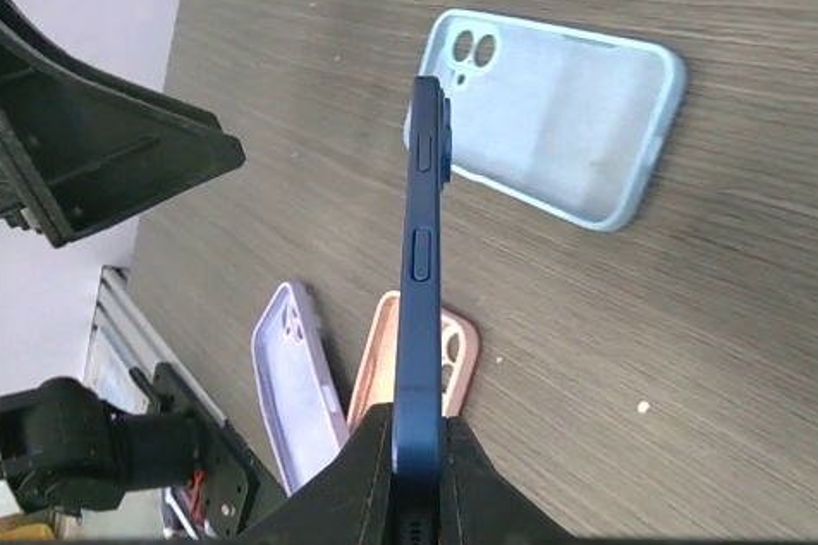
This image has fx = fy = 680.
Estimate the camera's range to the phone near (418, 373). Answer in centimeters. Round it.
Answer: 11 centimeters
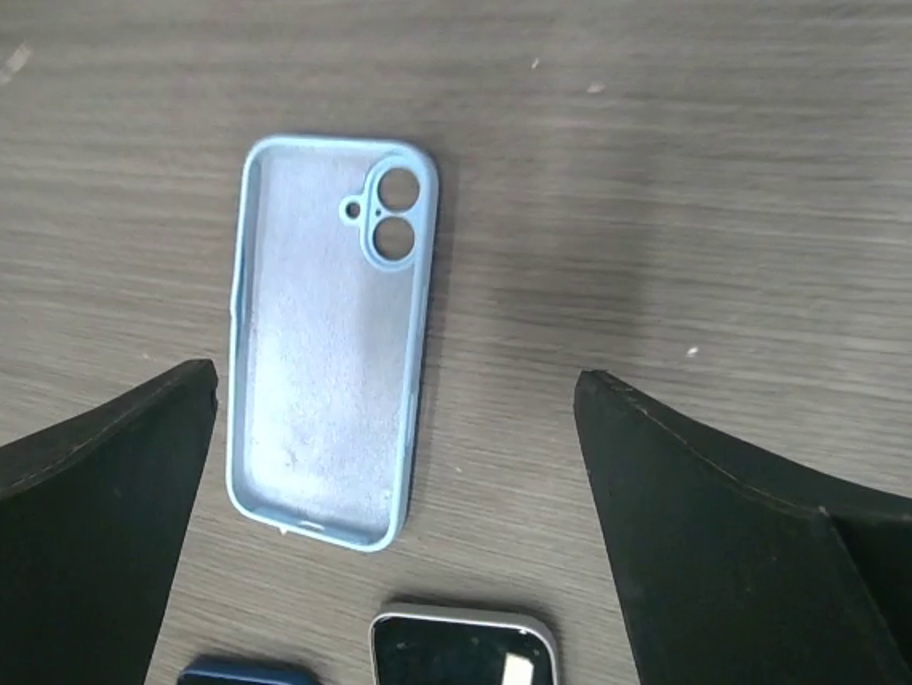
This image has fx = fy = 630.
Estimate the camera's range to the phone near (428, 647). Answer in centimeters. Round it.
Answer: 23 centimeters
